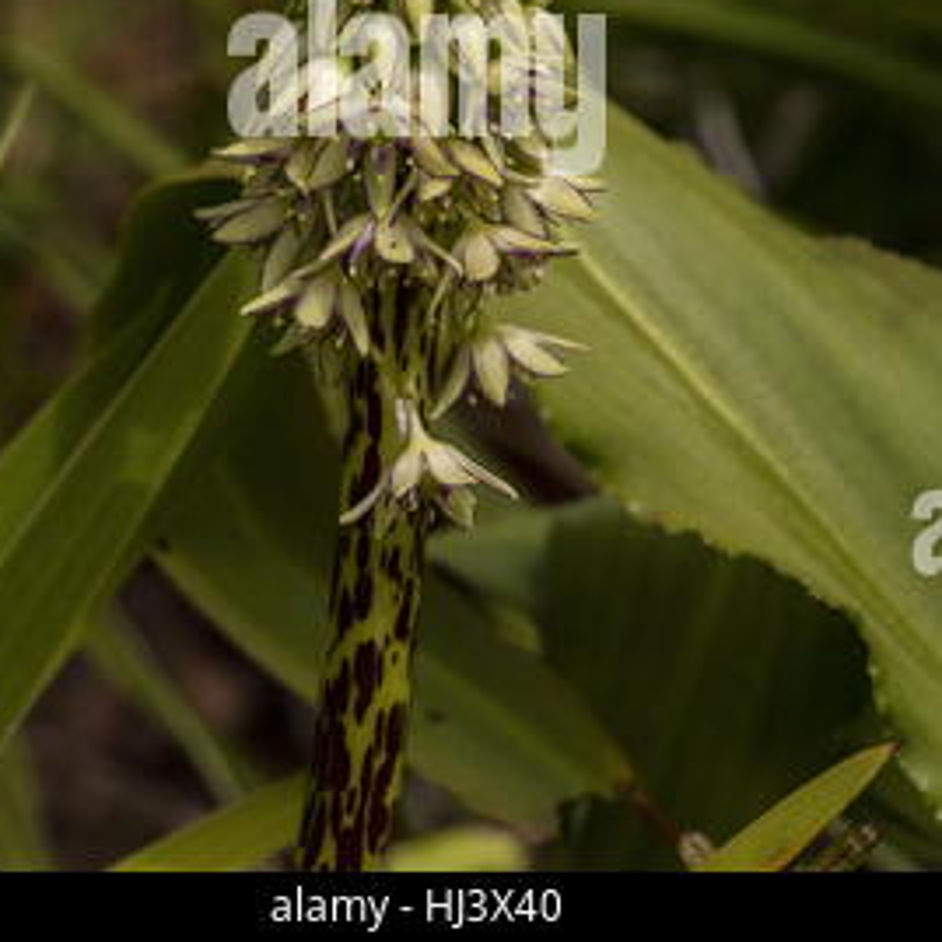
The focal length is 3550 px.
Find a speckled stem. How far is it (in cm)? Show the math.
Pixel: (365, 656)
Edge pixels: (348, 870), (372, 365)
Size in pixels = sqrt((372 - 348)^2 + (870 - 365)^2) = 506 px
Real size: about 7.4 cm
Depth = focal length * real size / size in pixels = 3550 * 7.4 / 506 = 51.9 cm
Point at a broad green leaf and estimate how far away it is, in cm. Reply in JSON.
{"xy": [57, 537], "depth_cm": 58.0}
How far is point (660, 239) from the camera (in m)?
0.616
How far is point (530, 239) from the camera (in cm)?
48.8
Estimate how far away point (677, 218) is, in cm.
62.1
